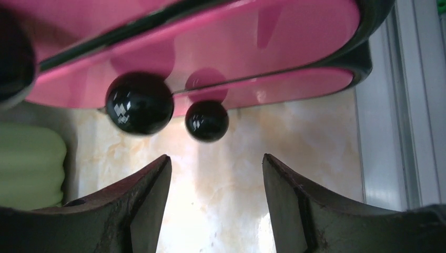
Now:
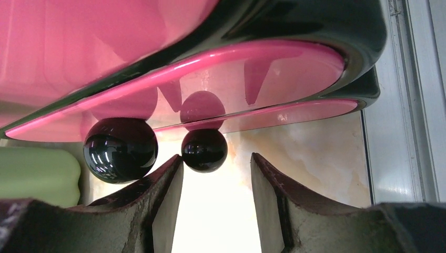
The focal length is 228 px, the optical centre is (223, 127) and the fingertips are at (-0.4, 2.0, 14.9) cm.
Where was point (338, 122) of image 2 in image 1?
[332, 102]
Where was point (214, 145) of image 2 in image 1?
[217, 116]
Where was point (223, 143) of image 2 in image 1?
[225, 115]
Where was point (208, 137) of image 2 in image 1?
[212, 108]
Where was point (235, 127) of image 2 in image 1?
[237, 102]
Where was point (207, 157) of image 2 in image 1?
[209, 127]
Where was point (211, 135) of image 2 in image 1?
[215, 106]
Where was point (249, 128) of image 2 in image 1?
[249, 104]
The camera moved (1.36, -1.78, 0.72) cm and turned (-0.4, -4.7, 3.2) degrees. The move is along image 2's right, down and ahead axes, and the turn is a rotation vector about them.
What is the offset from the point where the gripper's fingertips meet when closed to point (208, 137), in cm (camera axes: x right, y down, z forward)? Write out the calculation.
Same point in image 1: (212, 108)
Lens distortion: small
Corrected for the turn = (212, 108) rotated by (0.4, 4.7, -3.2) degrees = (230, 107)
Disparity in y = 107 − 137 = -30 px
Pixels from centre = 107 − 127 = -20 px
Depth = (focal length × move down − pixels from centre × move ahead) / disparity = (228 × (-1.78) − (-20) × 0.72) / (-30) = (-405.84 − (-14.4)) / (-30) = -391.44 / (-30) = 13.0 cm
Right of the camera = (x − centre x) × depth / focal length = (208 − 223) × 13.0 / 228 = -0.9 cm
Down from the camera = (y − centre y) × depth / focal length = (137 − 127) × 13.0 / 228 = 0.6 cm
Offset = (right, down, depth) − fingertips = (-0.9, 0.6, 13.0) − (-0.4, 2.0, 14.9) = (-0.5, -1.4, -1.9) cm
Would closing now pinch that exact spot? no
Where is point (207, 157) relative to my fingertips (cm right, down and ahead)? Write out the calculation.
Same point in image 1: (209, 127)
Lens distortion: small
Corrected for the turn = (209, 127) rotated by (0.4, 4.7, -3.2) degrees = (228, 126)
Disparity in y = 126 − 157 = -31 px
Pixels from centre = 126 − 127 = -1 px
Depth = (focal length × move down − pixels from centre × move ahead) / disparity = (228 × (-1.78) − (-1) × 0.72) / (-31) = (-405.84 − (-0.72)) / (-31) = -405.12 / (-31) = 13.1 cm
Right of the camera = (x − centre x) × depth / focal length = (207 − 223) × 13.1 / 228 = -0.9 cm
Down from the camera = (y − centre y) × depth / focal length = (157 − 127) × 13.1 / 228 = 1.7 cm
Offset = (right, down, depth) − fingertips = (-0.9, 1.7, 13.1) − (-0.4, 2.0, 14.9) = (-0.5, -0.3, -1.8) cm
Would closing now pinch that exact spot? maybe
